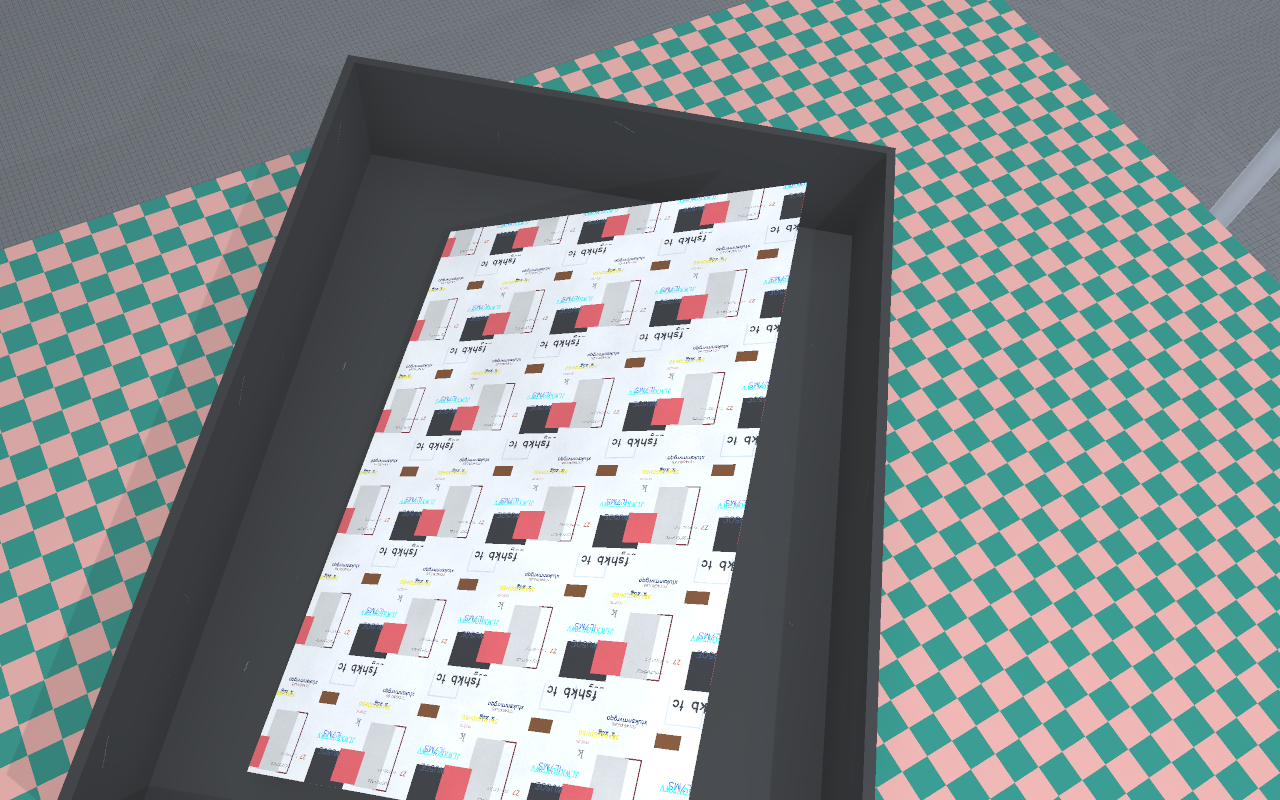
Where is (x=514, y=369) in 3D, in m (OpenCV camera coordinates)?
(-0.061, -0.015, 0.529)

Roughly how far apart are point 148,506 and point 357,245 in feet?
0.59

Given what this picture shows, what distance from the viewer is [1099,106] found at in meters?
0.73

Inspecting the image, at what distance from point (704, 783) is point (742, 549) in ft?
0.38

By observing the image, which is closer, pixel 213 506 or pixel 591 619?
pixel 591 619

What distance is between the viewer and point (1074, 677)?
53.0 centimetres

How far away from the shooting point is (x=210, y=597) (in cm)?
50.3

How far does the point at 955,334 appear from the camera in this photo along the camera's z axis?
24.57 inches

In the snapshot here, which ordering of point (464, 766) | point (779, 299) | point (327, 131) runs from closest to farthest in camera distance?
point (464, 766)
point (779, 299)
point (327, 131)

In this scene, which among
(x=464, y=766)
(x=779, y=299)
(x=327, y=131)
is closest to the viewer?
(x=464, y=766)

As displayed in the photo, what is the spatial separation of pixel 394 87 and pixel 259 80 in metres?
1.13

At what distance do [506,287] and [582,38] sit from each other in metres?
1.24

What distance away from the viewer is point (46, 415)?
0.55 m

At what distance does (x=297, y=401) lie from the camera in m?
0.56

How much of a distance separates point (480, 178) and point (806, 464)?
0.842 ft

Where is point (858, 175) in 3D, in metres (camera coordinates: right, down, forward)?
(0.121, -0.125, 0.604)

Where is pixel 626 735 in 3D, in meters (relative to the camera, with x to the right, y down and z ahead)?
(-0.005, 0.124, 0.403)

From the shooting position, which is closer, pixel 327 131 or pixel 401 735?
pixel 401 735

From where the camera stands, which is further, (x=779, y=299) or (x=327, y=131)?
(x=327, y=131)

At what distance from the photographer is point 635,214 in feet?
1.80

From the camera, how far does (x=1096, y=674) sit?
0.53 meters

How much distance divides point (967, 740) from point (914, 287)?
25.9 centimetres

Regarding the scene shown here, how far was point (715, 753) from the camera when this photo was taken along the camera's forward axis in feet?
1.62
